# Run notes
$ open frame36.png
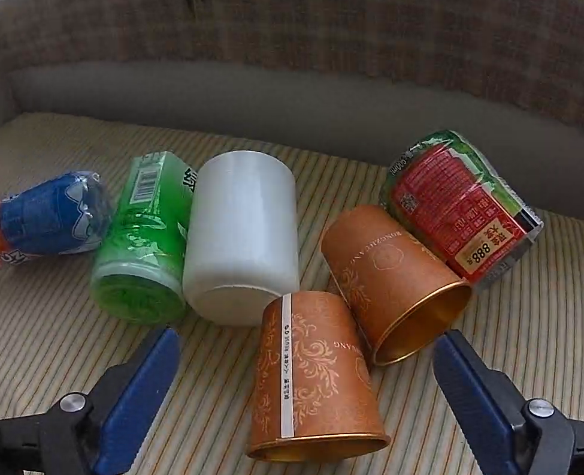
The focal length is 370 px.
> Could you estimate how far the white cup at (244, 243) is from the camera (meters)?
0.203
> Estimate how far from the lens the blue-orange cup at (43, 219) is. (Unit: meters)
0.239
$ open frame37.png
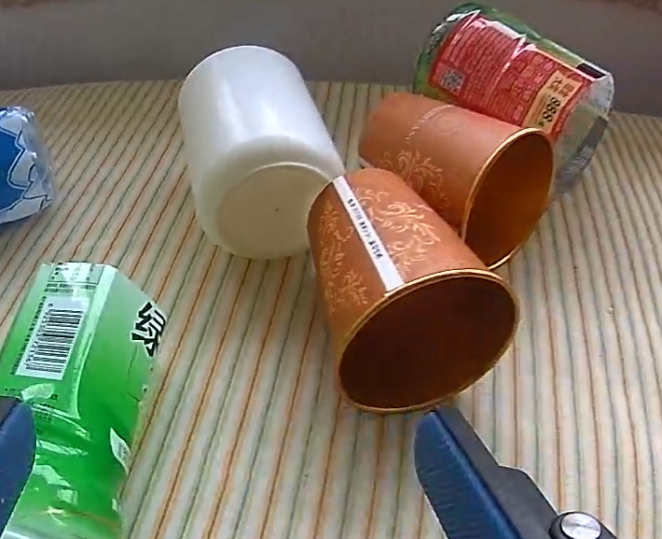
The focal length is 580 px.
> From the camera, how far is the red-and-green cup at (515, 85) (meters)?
0.274
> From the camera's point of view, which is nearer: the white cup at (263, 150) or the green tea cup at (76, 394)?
green tea cup
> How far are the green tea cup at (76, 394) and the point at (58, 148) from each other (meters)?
0.243
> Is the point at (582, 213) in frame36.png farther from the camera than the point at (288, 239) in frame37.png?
yes
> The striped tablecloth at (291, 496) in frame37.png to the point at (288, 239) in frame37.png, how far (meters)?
0.118
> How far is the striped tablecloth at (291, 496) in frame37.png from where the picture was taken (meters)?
0.204
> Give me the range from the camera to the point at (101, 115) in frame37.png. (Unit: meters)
0.376
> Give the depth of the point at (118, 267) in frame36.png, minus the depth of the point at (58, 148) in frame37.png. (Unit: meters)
-0.149
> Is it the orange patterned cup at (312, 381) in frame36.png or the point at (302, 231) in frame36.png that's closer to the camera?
orange patterned cup at (312, 381) in frame36.png
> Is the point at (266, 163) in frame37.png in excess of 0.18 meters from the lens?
yes
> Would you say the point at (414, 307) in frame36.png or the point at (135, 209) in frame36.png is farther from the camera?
point at (135, 209) in frame36.png
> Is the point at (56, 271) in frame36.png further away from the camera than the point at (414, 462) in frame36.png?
yes
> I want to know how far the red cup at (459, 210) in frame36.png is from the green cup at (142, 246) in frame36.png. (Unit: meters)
0.194
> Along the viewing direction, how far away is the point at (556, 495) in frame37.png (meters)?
0.202
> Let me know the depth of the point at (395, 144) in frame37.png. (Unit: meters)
0.274
